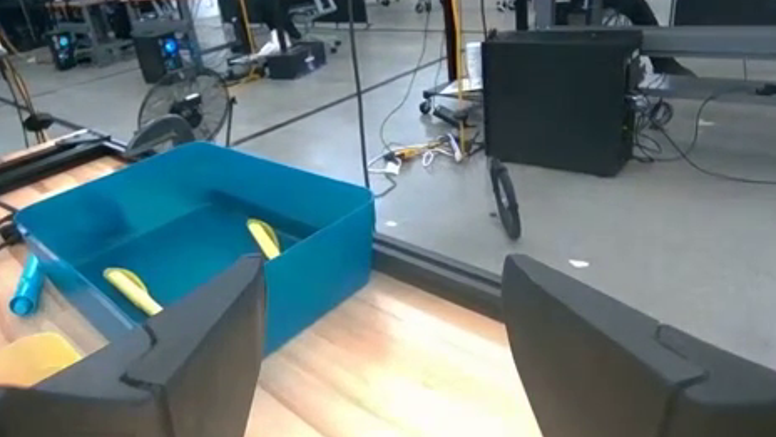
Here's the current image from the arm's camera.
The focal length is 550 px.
the yellow marker @ (119, 277) distance along gripper axis: 28.2 centimetres
the yellow marker @ (119, 277) left/right of gripper: left
